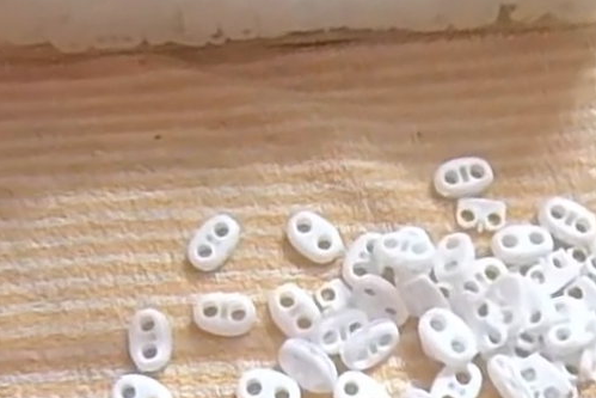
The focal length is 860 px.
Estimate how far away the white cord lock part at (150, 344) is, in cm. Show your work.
Opposite edges: (150, 308), (150, 373)
True span ≈ 2.3 cm
Apparent span = 373 - 308 = 65 px
Depth = focal length · true span / apparent span = 860 · 2.3 / 65 = 30.4 cm
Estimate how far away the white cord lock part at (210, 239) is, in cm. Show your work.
Opposite edges: (232, 217), (193, 267)
True span ≈ 2.4 cm
Apparent span = √((232 - 193)² + (267 - 217)²) = 63 px
Depth = focal length · true span / apparent span = 860 · 2.4 / 63 = 32.8 cm
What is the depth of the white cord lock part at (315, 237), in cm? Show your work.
Opposite edges: (289, 217), (337, 257)
True span ≈ 2.3 cm
Apparent span = √((337 - 289)² + (257 - 217)²) = 62 px
Depth = focal length · true span / apparent span = 860 · 2.3 / 62 = 31.9 cm
